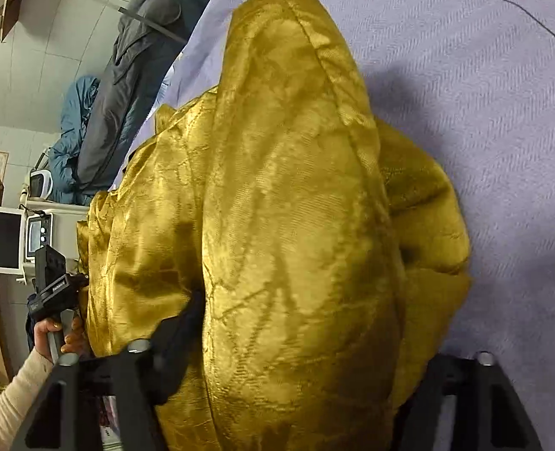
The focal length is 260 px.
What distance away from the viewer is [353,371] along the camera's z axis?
57 millimetres

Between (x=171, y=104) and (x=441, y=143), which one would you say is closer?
(x=441, y=143)

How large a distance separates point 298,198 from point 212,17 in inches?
10.03

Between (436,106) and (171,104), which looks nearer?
(436,106)

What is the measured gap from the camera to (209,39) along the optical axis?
214 millimetres

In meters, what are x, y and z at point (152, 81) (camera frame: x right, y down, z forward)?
(-0.402, -0.465, 0.685)

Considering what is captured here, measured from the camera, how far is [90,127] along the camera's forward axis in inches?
44.73

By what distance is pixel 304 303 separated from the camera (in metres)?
0.06

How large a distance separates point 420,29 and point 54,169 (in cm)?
196.9

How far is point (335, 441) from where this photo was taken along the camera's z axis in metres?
0.05

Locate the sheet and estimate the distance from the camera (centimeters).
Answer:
[489,141], 7.0 centimeters

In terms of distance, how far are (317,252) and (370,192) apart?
2.0 centimetres

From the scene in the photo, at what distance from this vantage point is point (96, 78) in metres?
1.25

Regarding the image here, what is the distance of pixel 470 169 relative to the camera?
0.253ft

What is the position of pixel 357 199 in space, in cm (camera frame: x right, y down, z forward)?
(2.0, -0.6, 6.3)

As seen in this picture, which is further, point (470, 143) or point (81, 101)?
point (81, 101)

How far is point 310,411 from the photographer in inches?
2.19

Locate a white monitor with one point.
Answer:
(2,243)

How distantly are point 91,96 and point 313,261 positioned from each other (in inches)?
75.24
